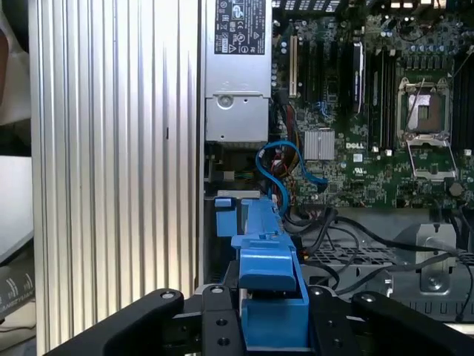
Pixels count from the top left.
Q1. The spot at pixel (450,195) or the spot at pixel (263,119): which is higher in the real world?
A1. spot at pixel (263,119)

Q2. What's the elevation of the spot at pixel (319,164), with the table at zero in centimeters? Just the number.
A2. 1.6

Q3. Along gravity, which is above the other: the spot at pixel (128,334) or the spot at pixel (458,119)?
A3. spot at pixel (128,334)

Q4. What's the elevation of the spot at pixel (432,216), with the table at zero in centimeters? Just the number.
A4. 0.0

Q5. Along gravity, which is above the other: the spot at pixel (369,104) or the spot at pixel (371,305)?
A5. spot at pixel (371,305)

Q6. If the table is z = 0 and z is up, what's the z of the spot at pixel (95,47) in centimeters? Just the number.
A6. 0.0

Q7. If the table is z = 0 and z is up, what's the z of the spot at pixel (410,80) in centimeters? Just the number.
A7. 1.8

